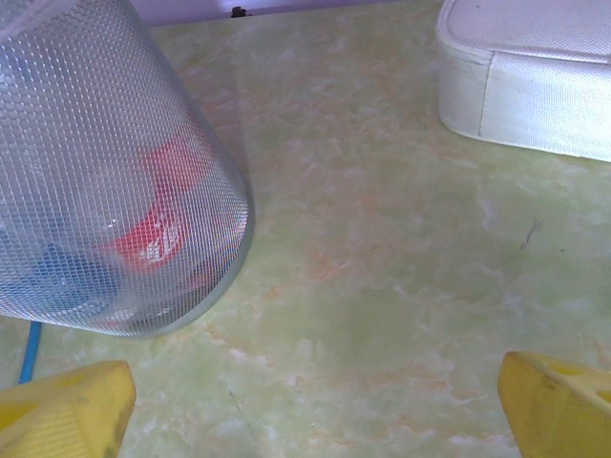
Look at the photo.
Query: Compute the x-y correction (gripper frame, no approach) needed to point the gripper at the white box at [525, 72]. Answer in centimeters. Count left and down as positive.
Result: [-14.8, -6.5]
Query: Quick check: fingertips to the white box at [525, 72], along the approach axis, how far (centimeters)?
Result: 20.6
